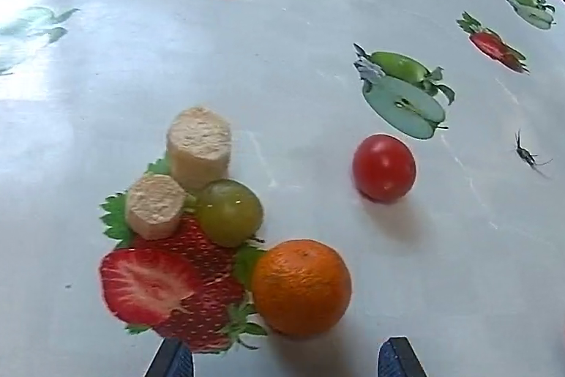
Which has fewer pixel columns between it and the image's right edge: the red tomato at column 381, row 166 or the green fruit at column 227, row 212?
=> The red tomato.
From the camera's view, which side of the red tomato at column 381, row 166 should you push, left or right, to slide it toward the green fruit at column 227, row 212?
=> Right.
